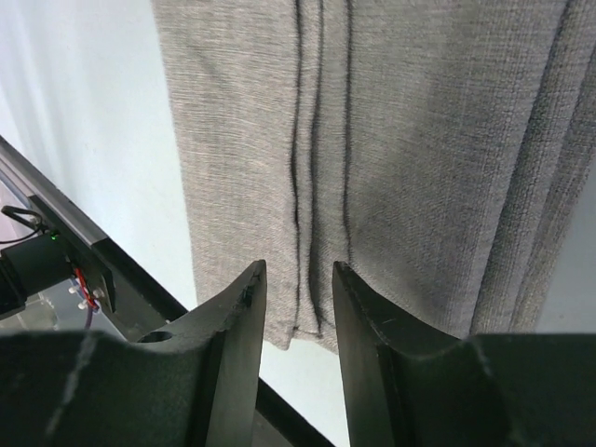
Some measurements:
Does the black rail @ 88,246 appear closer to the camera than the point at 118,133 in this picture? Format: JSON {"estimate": false}
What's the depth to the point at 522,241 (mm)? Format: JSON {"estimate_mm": 104}
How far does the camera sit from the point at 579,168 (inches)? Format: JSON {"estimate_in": 3.7}
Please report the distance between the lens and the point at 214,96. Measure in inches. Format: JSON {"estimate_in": 6.2}
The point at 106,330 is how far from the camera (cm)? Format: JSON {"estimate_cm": 46.8}
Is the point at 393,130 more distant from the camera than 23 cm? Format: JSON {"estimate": false}
